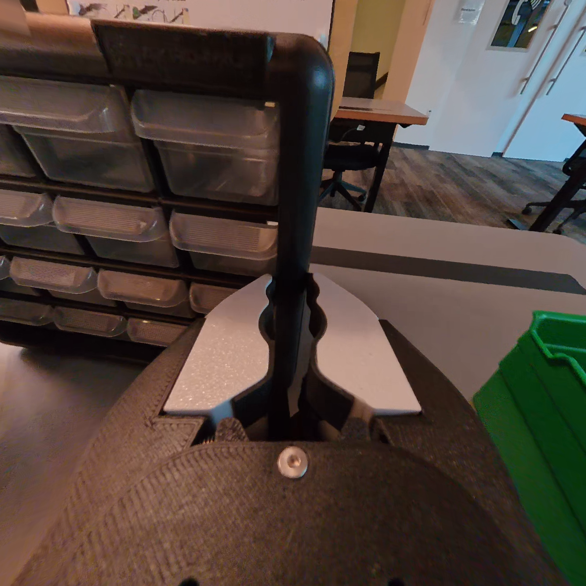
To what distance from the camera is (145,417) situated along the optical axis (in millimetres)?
61

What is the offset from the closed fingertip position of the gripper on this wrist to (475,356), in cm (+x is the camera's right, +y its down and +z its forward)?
(19.0, 7.4, 11.1)

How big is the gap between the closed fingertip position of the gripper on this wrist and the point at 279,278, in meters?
0.017

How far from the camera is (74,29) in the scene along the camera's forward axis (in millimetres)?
77

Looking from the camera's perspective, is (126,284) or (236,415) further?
(126,284)

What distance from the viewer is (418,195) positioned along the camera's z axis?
2.482m

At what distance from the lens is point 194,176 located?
11.2 centimetres

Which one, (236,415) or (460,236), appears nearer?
(236,415)

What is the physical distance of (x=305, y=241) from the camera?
11.6 cm

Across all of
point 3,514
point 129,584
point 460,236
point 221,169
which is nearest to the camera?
point 129,584

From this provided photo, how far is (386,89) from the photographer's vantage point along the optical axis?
4384 millimetres

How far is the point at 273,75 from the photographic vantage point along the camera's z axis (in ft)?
0.253

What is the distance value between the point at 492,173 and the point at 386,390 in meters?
4.377

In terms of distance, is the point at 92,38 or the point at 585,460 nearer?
the point at 92,38

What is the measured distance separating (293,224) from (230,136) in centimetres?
4.0

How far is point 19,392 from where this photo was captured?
7.88 inches

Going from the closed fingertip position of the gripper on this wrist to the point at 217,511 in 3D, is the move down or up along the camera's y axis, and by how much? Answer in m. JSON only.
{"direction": "down", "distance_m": 0.047}

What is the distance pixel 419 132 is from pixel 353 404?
484.8cm

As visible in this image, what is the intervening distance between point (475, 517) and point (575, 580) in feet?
0.553

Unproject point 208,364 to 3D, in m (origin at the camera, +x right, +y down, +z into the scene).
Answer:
(-0.026, 0.022, 0.076)

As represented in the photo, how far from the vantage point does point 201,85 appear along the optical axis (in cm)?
8.2

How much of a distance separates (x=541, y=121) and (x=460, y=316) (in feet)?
17.048

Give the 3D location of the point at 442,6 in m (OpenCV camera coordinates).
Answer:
(1.777, -3.397, 2.919)

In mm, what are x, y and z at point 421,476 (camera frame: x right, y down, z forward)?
(25, 36, 48)

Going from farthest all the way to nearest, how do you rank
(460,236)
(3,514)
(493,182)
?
1. (493,182)
2. (460,236)
3. (3,514)

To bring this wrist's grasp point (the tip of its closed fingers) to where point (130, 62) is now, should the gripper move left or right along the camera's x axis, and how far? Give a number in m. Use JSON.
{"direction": "left", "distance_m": 0.053}
